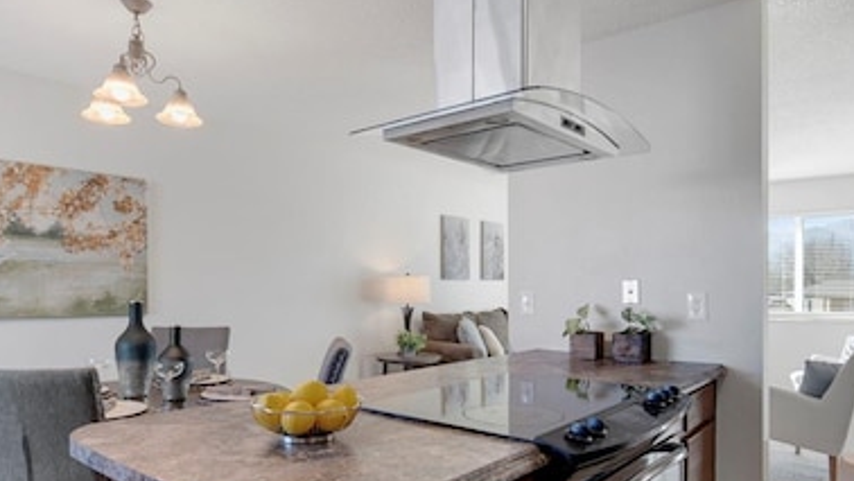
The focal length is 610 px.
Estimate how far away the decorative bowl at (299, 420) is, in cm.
119.2
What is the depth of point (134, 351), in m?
2.36
